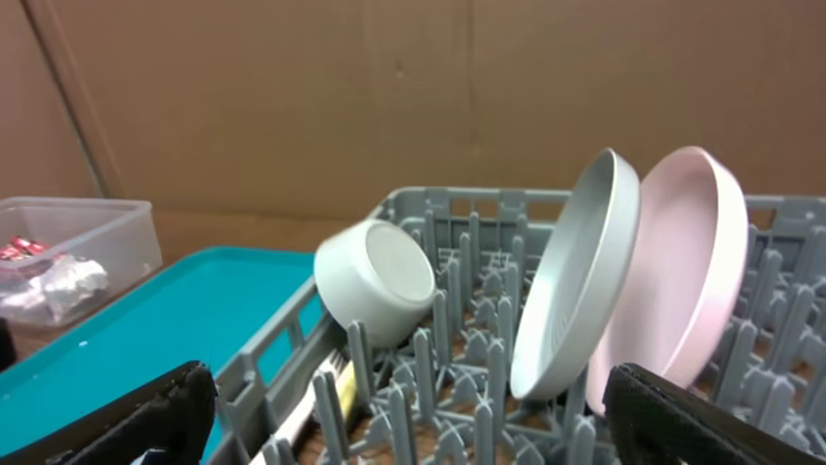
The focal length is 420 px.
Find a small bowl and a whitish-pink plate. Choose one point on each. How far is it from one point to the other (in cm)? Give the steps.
Small bowl: pixel (371, 266), depth ≈ 33.8 cm
Whitish-pink plate: pixel (678, 295), depth ≈ 26.7 cm
Offset across the image ≈ 20.4 cm
Depth offset = 33.8 − 26.7 = 7.1 cm
Total distance = √(offset across the image² + depth offset²) = √(20.4² + 7.1²) = 21.6 cm
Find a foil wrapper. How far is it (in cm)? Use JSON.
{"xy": [41, 297], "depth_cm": 47.9}
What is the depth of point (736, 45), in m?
0.46
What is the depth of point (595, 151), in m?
0.55
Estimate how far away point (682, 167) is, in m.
0.28
